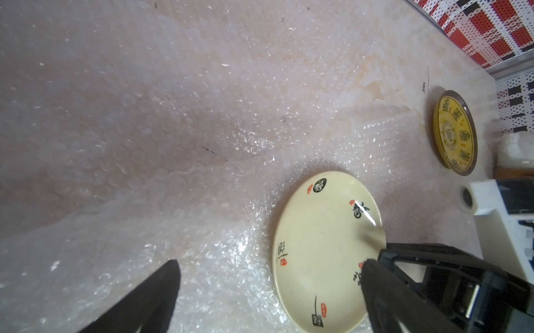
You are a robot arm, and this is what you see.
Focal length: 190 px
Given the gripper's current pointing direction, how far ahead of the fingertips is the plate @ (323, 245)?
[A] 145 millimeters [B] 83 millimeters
B

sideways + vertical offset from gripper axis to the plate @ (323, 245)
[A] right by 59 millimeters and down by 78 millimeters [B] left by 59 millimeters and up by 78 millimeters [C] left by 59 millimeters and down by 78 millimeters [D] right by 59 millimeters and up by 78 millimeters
A

